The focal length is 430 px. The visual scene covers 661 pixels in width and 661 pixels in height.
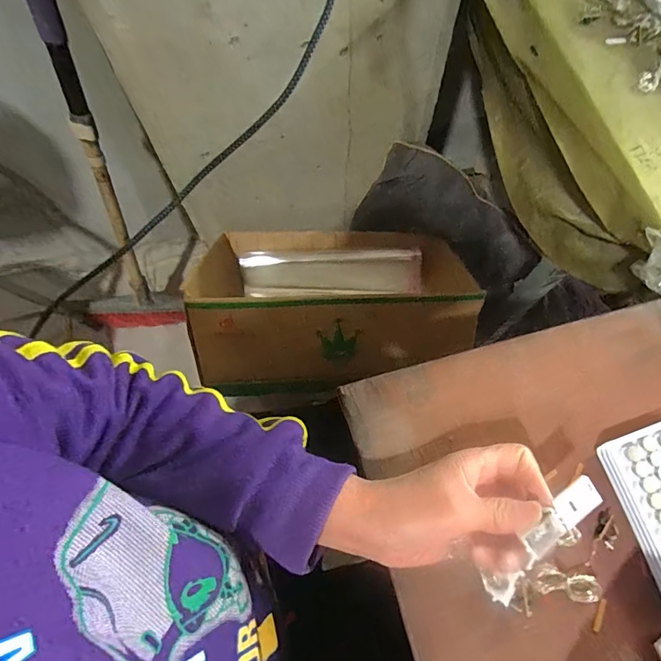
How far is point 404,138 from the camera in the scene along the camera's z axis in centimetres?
77.6

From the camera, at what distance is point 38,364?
267 millimetres

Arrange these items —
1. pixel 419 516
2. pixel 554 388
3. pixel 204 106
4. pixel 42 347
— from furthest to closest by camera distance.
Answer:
1. pixel 204 106
2. pixel 554 388
3. pixel 42 347
4. pixel 419 516

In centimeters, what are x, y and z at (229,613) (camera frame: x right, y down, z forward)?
(-5.6, 16.7, 26.1)

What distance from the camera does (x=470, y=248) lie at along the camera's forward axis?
84.6 centimetres

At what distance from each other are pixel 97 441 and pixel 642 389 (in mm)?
407

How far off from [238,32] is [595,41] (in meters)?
0.429

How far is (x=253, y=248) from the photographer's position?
866 millimetres

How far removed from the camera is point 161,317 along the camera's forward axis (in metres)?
1.109

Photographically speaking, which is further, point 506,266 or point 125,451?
point 506,266

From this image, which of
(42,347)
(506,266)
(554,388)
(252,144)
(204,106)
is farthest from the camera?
(506,266)

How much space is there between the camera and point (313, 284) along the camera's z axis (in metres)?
0.897

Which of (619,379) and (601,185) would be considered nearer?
(619,379)

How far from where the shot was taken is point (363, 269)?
0.871 meters

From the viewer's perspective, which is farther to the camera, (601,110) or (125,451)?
(601,110)

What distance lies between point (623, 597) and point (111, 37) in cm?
79.8

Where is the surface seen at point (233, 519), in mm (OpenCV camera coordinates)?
(-59, 122, 286)

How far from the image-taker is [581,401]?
0.324 meters

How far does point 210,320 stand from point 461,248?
518 mm

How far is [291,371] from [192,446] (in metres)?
0.383

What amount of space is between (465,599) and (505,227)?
2.299 ft

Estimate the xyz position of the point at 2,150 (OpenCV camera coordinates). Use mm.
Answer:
(-629, -352, 963)

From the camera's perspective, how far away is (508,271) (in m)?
0.798
